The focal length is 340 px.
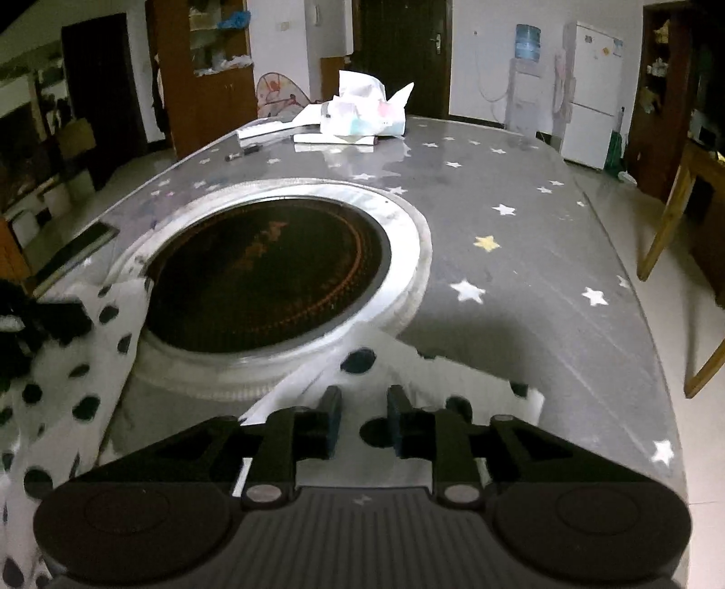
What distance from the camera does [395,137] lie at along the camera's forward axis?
52.5 cm

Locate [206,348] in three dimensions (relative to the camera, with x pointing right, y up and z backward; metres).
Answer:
(-0.102, -0.023, -0.204)

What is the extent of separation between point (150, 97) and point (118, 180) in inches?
44.80

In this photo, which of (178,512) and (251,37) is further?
(251,37)

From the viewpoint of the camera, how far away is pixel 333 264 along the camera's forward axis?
26.7 centimetres

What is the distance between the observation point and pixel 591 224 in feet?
1.040

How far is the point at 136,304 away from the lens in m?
0.227

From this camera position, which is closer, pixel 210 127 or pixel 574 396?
pixel 574 396

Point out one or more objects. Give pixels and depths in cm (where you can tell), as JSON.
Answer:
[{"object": "flat black slab", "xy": [77, 252], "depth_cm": 29.9}, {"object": "dark pen", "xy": [244, 152], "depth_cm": 49.5}, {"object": "white fridge", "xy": [594, 94], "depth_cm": 195.9}, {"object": "white remote-like bar", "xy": [262, 130], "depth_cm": 59.7}, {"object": "water dispenser", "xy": [525, 77]}]

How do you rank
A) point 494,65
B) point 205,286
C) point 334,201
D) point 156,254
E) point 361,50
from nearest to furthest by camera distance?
1. point 205,286
2. point 156,254
3. point 334,201
4. point 494,65
5. point 361,50

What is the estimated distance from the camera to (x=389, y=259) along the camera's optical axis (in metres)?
0.266

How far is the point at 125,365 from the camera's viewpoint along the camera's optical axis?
19.0 centimetres

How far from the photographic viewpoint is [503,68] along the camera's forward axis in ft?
8.134

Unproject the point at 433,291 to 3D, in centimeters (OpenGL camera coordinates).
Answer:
(5.1, 1.5, -23.4)

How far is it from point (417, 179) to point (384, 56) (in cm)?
359.4

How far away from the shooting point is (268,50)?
2.234 metres

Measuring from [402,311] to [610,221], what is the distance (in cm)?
230.4

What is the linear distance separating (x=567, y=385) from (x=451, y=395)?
0.082 m
